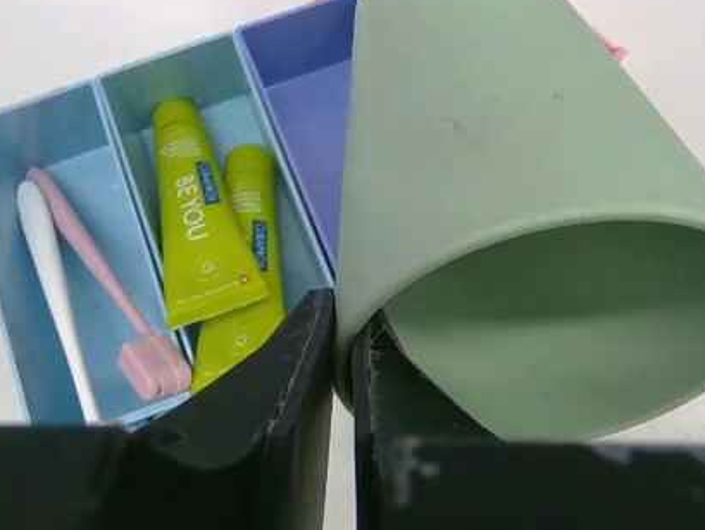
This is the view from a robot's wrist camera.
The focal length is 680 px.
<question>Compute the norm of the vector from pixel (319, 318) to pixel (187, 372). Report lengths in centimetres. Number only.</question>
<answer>19.0</answer>
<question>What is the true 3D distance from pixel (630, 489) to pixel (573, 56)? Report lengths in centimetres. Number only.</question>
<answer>12.2</answer>
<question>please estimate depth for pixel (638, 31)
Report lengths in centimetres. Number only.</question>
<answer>43.2</answer>
